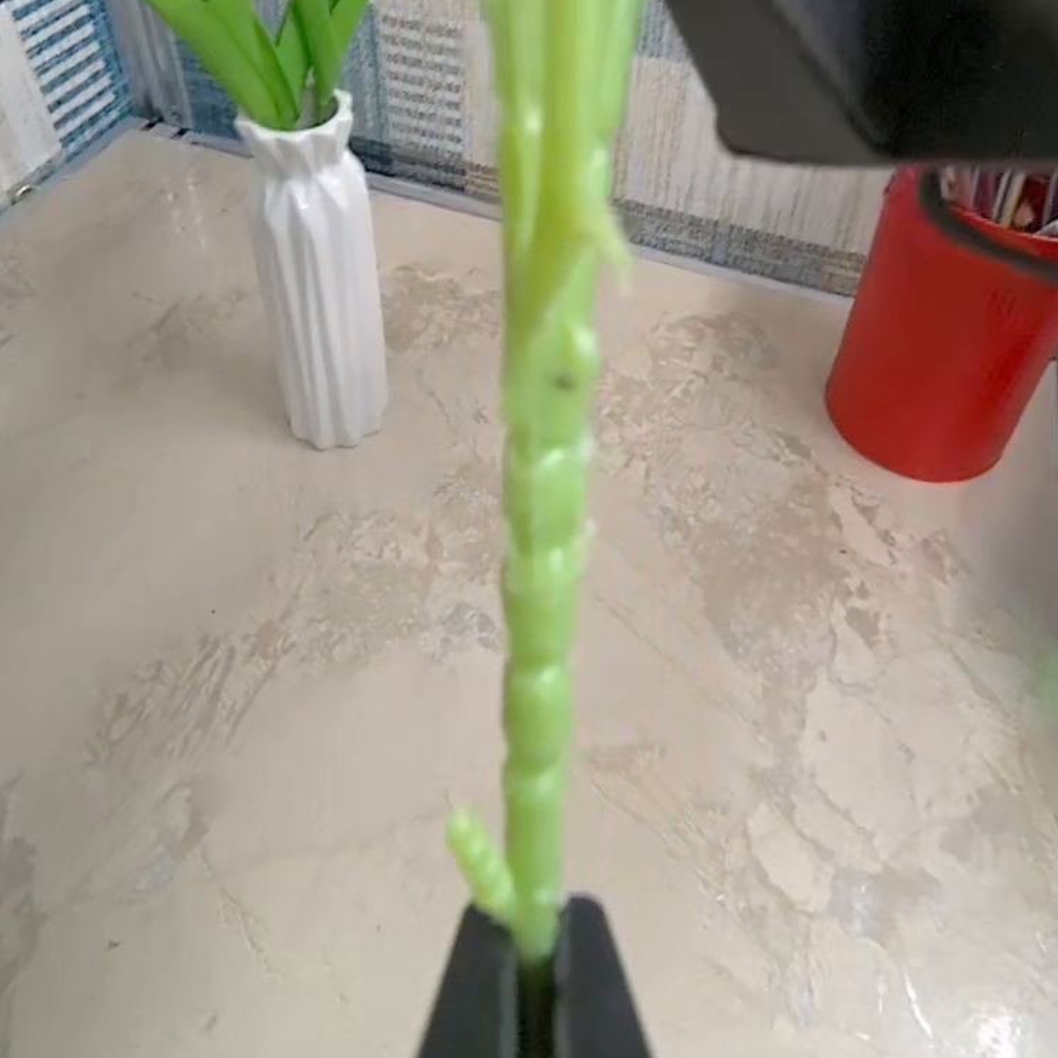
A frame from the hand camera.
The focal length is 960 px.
The distance from the red cup seen at column 958, row 324 to the white vase seen at column 311, row 224 is 31.7 cm.
The true width of the white vase seen at column 311, row 224 is 5.7 cm.
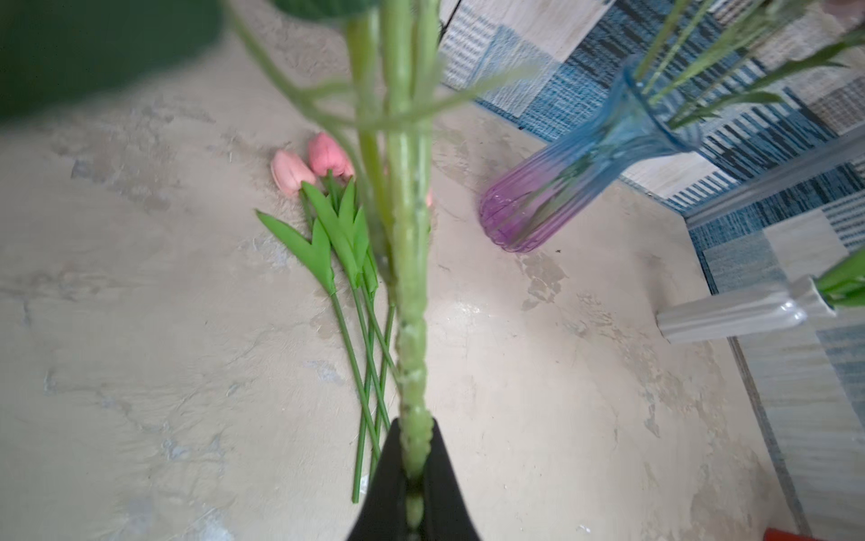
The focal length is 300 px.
The distance from the pink tulip seen at column 289, row 171 to the white vase seen at column 767, row 307 is 62.6 cm.
The true width of the pink tulip seen at column 289, row 171 is 3.4 cm.
